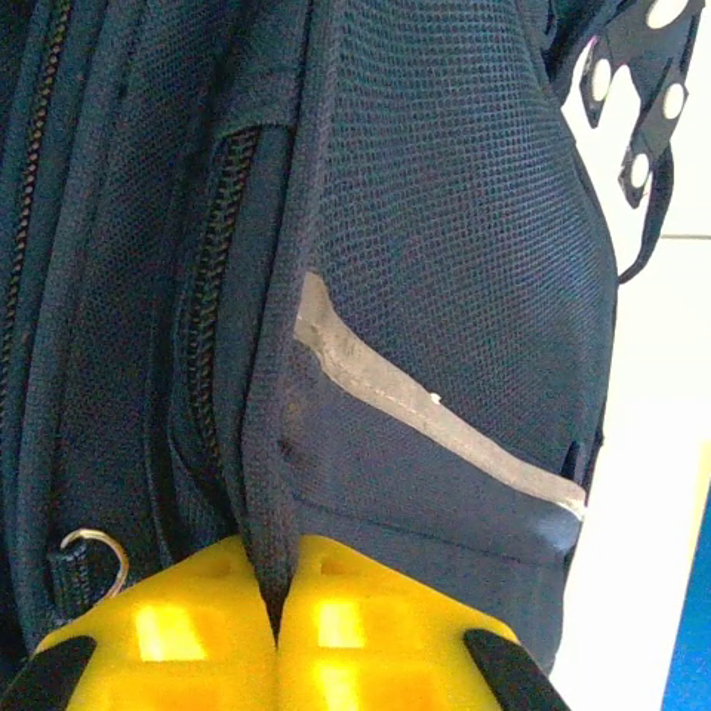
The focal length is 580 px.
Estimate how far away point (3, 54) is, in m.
0.094
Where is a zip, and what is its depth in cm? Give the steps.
Pixel: (242, 144)
Edge pixels: (198, 434), (234, 134)
Span in the image = √((234 - 198)² + (434 - 134)²) = 302 px
Physical span ≈ 4.3 cm
Depth = focal length · physical span / span in the image = 580 · 4.3 / 302 = 8.3 cm
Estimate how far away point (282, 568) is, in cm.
7.9
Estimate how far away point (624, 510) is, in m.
0.681
